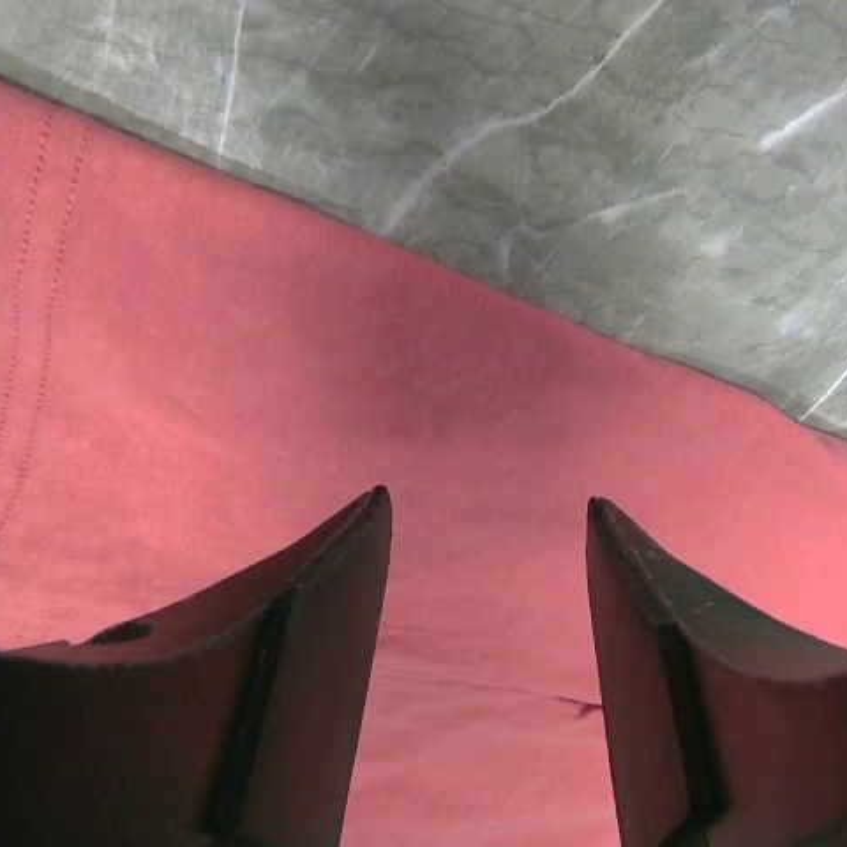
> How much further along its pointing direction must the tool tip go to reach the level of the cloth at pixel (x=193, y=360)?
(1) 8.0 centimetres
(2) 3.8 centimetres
2
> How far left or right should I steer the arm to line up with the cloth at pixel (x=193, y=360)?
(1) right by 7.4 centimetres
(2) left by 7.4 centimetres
2
